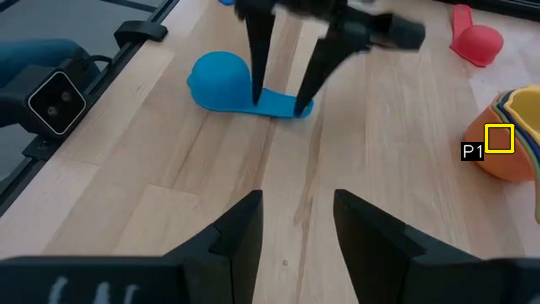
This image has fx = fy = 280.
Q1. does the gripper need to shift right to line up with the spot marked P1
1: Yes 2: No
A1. 1: Yes

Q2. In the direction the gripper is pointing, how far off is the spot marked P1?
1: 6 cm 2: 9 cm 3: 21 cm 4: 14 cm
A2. 4: 14 cm

